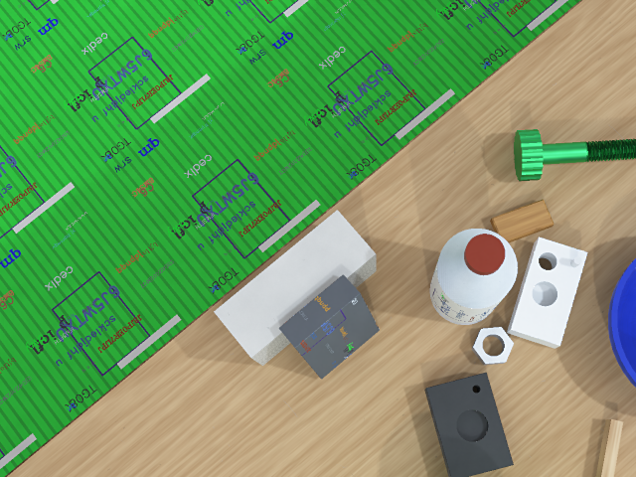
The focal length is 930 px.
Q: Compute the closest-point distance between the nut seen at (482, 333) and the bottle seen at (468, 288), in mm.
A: 8 mm.
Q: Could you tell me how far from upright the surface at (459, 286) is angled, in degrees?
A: 28°.
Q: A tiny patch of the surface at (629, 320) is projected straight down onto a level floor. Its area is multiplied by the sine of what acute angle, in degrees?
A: 50°.
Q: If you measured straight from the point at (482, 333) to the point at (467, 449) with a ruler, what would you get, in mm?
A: 106 mm.
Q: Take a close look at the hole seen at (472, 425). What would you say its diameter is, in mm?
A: 28 mm.
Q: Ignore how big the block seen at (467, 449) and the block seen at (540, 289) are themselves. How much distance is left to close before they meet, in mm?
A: 45 mm.
